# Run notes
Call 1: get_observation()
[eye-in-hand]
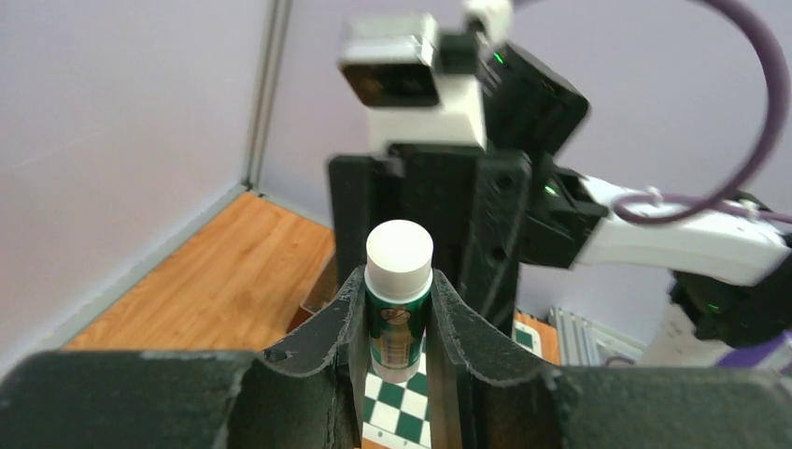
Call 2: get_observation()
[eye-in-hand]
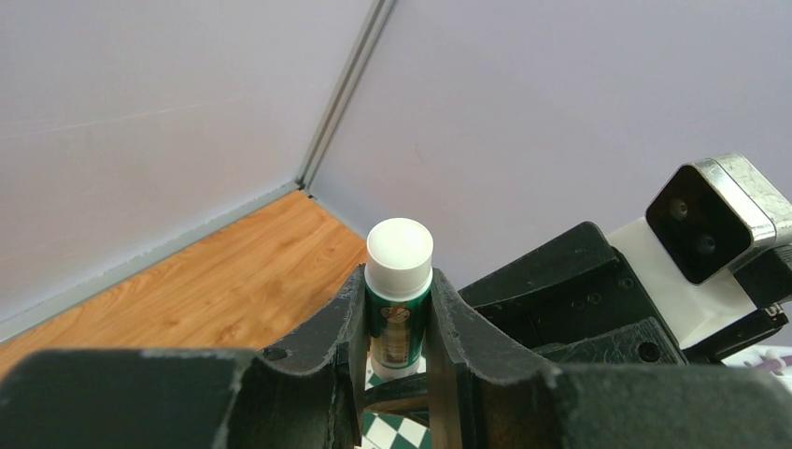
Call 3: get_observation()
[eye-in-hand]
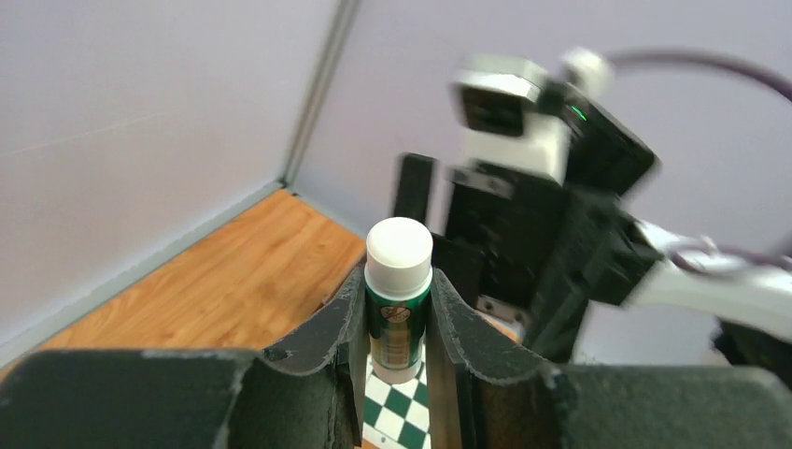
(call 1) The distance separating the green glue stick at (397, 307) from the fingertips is 4 cm.
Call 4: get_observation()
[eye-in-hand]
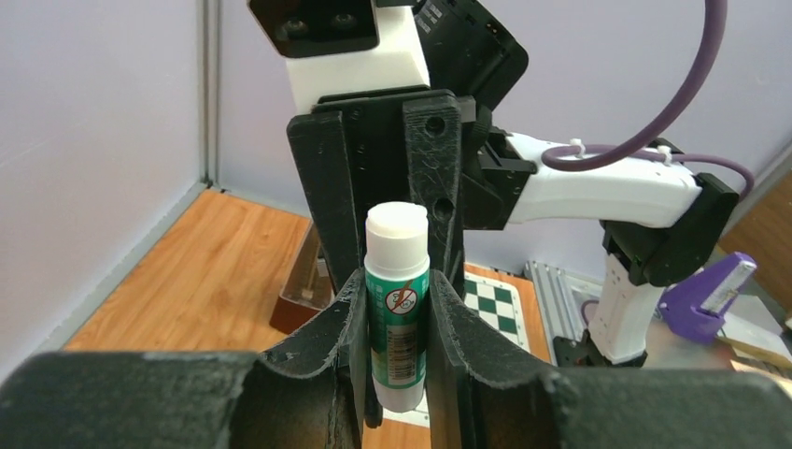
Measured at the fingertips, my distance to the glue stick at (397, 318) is 3 cm.
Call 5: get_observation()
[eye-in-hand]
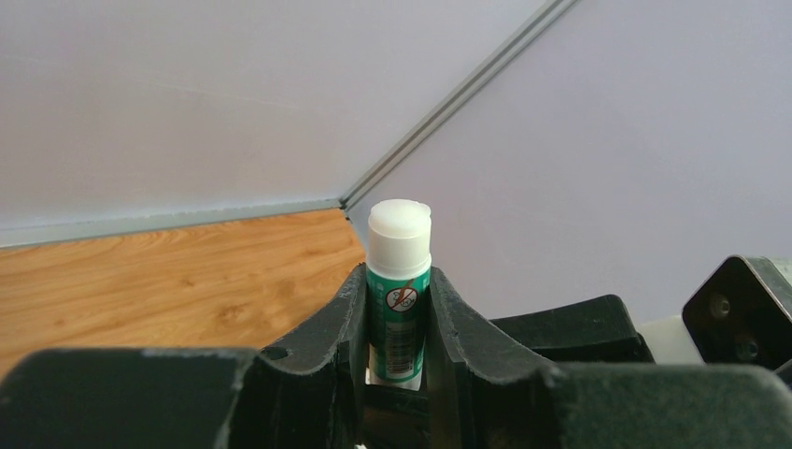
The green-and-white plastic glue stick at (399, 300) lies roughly 3 cm from the fingertips.
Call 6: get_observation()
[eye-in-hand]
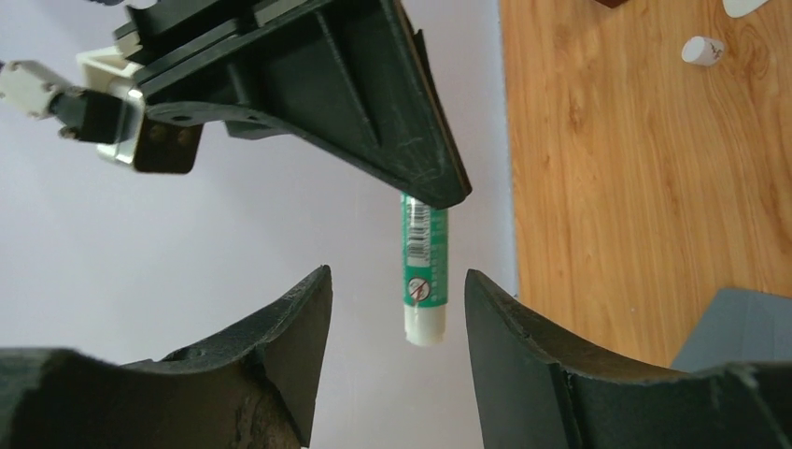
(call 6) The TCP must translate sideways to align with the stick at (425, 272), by 1 cm right.
